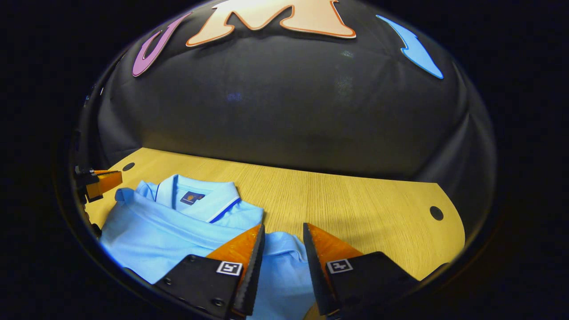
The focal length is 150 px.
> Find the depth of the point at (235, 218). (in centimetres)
The camera is 17.5 cm from the point at (235, 218).
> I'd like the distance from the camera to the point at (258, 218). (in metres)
It's about 0.178 m away.
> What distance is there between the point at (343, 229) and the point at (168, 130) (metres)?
They're about 0.477 m apart.
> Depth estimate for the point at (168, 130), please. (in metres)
It's roughly 0.286 m from the lens.
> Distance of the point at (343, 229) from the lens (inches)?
Around 6.6 in.
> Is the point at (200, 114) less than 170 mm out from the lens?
No
